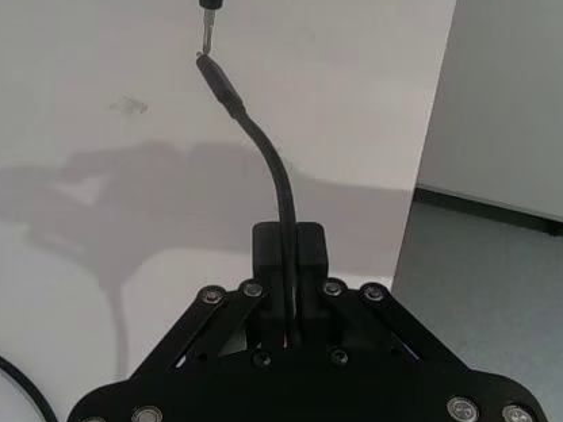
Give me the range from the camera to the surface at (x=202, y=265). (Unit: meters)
I'd say 0.309 meters.

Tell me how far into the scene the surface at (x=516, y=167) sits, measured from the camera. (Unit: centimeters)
Estimated at 111.7 centimeters.

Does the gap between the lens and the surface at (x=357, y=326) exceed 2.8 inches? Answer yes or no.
yes

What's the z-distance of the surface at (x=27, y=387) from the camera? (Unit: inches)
I'd say 10.4 inches.

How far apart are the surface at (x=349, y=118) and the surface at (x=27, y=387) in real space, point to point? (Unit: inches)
That's roughly 10.3 inches.

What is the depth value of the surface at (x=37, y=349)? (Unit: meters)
That's 0.275 meters.

